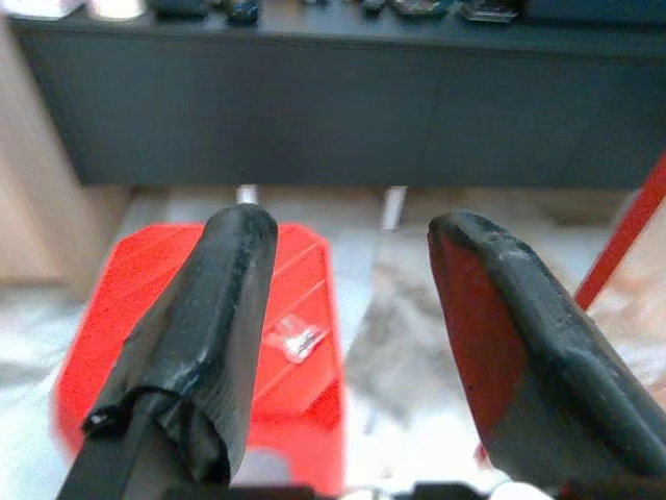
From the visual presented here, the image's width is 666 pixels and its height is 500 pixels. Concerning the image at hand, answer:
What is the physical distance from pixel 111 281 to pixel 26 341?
2.028ft

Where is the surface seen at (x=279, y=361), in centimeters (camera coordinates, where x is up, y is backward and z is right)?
(-11.9, -40.8, -5.0)

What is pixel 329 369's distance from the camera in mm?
405

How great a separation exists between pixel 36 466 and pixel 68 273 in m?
0.363

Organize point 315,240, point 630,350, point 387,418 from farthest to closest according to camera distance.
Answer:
point 387,418 → point 315,240 → point 630,350

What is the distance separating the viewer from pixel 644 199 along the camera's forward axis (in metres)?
0.282

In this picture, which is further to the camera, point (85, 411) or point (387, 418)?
point (387, 418)

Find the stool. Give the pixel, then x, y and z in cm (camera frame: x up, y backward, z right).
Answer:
(120, 297), at (-6.3, -46.0, -23.2)

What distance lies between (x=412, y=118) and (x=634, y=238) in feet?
2.137

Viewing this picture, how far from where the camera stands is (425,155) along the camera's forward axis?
36.94 inches

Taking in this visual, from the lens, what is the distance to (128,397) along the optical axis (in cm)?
6.1

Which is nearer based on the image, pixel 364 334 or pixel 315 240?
pixel 315 240

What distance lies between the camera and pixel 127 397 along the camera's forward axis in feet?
0.200

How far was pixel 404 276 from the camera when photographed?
1.118 meters

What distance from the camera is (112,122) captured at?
2.788ft

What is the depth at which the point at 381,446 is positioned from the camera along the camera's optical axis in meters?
0.780

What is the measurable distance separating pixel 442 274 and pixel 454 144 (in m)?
0.894

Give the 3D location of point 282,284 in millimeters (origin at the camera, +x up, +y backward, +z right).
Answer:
(-52, -487, -56)
